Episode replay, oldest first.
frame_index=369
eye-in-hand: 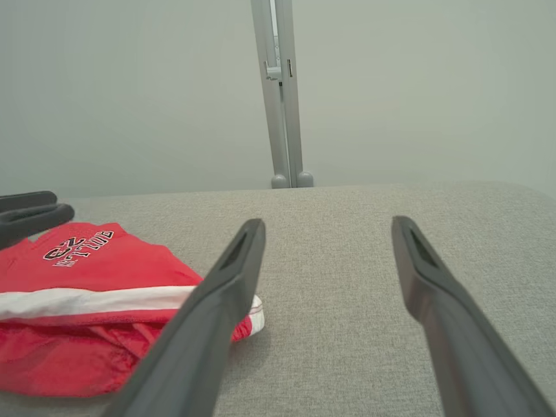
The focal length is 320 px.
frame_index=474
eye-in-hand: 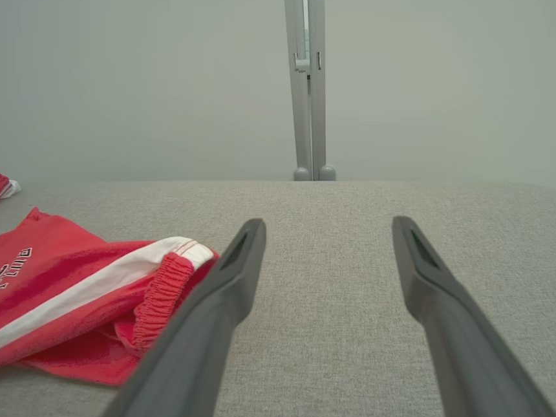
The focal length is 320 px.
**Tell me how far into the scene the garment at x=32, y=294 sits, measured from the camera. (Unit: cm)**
Approx. 26.4 cm.

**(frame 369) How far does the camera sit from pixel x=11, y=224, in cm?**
Approx. 17.5 cm.

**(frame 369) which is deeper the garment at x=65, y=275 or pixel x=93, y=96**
Pixel x=93, y=96.

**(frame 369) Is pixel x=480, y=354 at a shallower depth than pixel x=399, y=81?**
Yes.

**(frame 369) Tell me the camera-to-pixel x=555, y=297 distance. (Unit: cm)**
Approx. 24.1 cm.

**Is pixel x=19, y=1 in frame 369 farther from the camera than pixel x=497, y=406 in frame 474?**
Yes.

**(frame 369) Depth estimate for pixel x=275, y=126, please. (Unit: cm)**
Approx. 69.5 cm.

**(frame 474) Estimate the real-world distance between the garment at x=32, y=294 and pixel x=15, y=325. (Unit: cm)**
Approx. 5.3 cm.

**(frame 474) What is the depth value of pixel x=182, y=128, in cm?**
Approx. 73.8 cm.

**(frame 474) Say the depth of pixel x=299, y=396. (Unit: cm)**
Approx. 20.7 cm.

